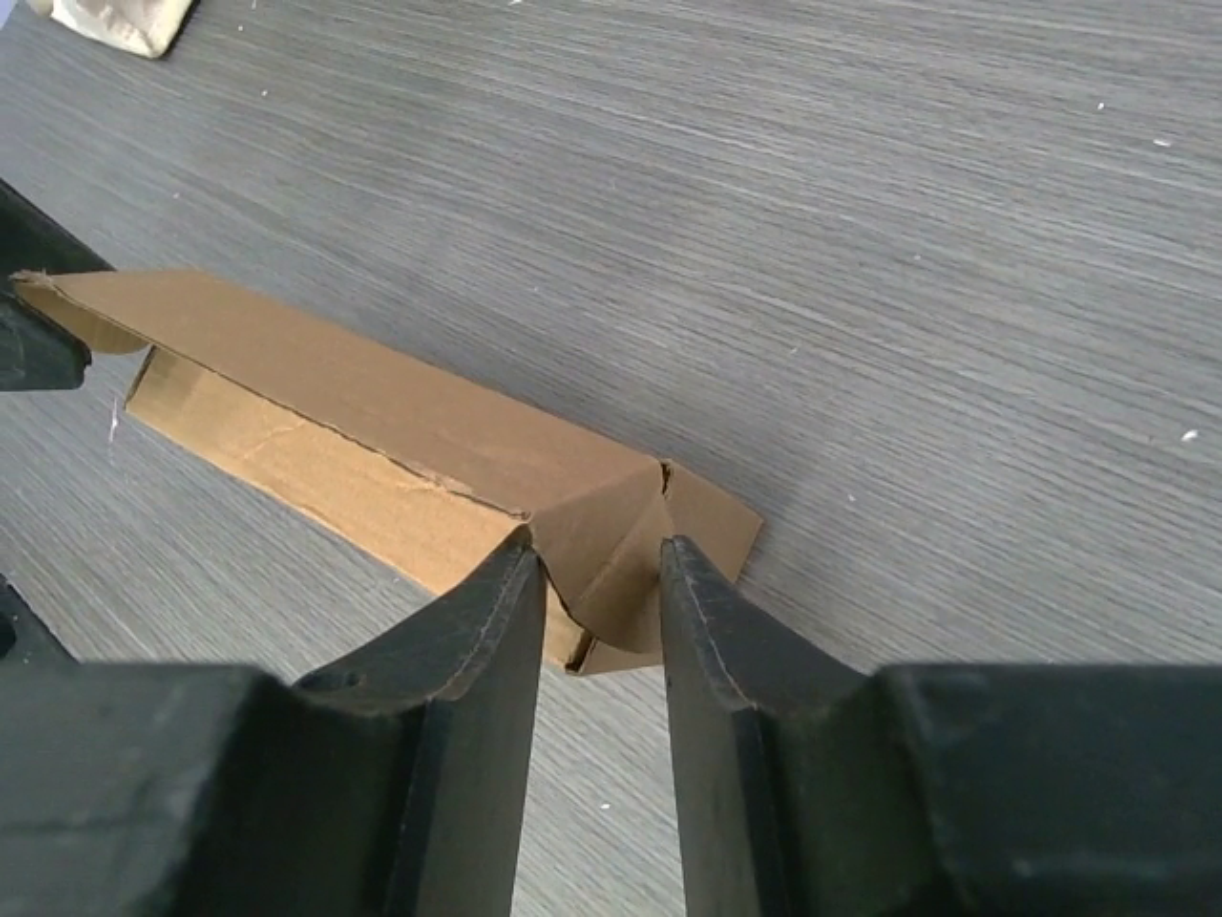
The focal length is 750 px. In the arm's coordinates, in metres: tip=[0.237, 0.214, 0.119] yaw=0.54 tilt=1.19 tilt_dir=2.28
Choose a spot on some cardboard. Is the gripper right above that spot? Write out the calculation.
Cardboard: pixel (417, 463)
Spot straight below the gripper: (599, 548)
Error right in the image ≈ -0.030 m
Error up in the image ≈ 0.016 m
Image right, in the arm's axes = (cos(yaw), sin(yaw)) = (cos(0.54), sin(0.54)) = (0.858, 0.514)
Image up, in the arm's axes = (-sin(yaw), cos(yaw)) = (-0.514, 0.858)
Move = error right · image right + error up · image up = -0.030 · (0.858, 0.514) + 0.016 · (-0.514, 0.858) = (-0.034, -0.002) m
New position = tip + move = (0.237, 0.214) + (-0.034, -0.002) = (0.203, 0.212) m
Distance to move = √((-0.034)² + (-0.002)²) = 0.034 m
Lined up (within 0.02 m)? 0.034 ≥ 0.02, so no
